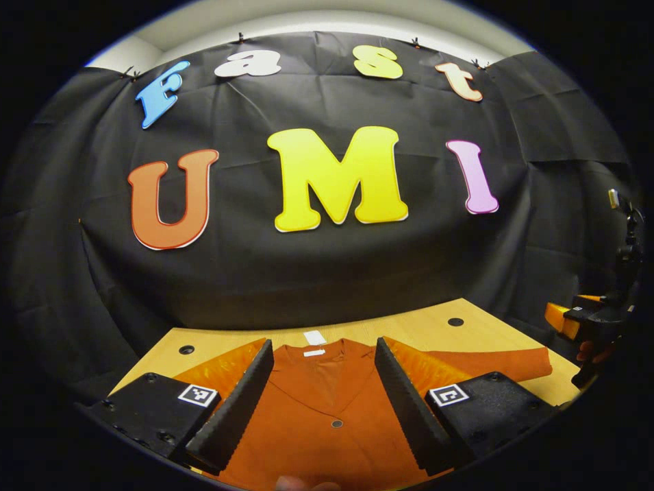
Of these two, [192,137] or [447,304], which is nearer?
[192,137]

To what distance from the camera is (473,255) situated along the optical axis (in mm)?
620

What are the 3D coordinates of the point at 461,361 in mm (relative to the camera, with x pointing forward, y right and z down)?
(381, 320, 310)

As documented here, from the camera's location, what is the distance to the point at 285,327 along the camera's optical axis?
0.63 meters

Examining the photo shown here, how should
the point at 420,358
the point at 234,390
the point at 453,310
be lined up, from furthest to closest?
the point at 453,310
the point at 420,358
the point at 234,390

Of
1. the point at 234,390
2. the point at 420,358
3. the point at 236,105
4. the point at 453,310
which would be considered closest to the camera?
the point at 234,390

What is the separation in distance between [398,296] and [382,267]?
0.14 m

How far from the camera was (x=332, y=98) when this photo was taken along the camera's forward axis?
506mm

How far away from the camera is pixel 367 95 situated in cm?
51.8

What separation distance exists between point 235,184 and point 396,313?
651mm

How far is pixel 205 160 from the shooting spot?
0.50 m

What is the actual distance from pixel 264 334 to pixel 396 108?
0.89 metres

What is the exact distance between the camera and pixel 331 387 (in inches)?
14.08

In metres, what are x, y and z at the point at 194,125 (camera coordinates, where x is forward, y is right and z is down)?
(0.483, -0.403, -0.417)

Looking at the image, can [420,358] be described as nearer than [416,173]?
Yes

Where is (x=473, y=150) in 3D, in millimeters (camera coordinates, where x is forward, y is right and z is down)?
(548, 489, -365)

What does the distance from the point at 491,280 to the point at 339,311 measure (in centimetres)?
58.4

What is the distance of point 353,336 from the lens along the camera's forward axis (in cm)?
57.9

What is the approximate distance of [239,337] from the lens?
592mm

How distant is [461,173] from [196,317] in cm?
100.5

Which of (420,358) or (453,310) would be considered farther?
(453,310)

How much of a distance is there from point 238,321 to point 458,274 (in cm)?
73.6

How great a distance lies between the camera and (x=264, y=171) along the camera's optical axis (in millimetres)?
521
